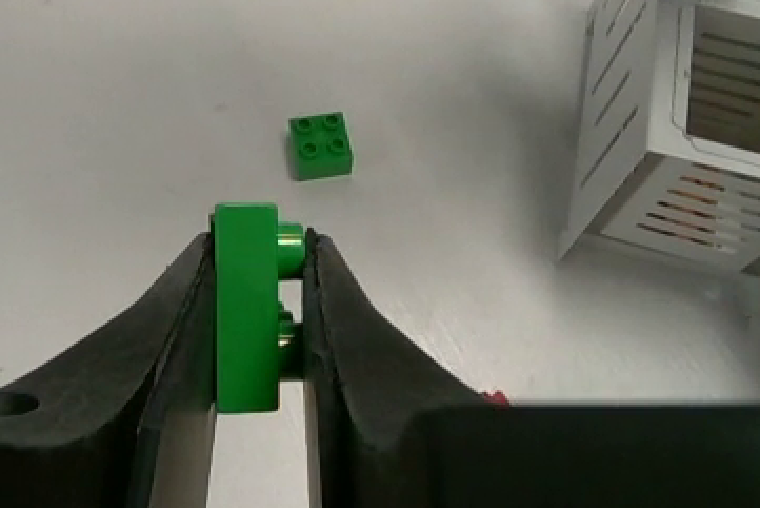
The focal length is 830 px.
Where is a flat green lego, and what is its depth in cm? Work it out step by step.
Location: (247, 308)
Endpoints: (258, 203), (258, 412)
Span in pixels = 412 - 203 = 209 px
Actual span ≈ 3.1 cm
Depth = focal length × actual span / span in pixels = 830 × 3.1 / 209 = 12.3 cm
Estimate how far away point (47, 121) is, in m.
0.497
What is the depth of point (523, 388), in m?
0.423
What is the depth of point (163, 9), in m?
0.540
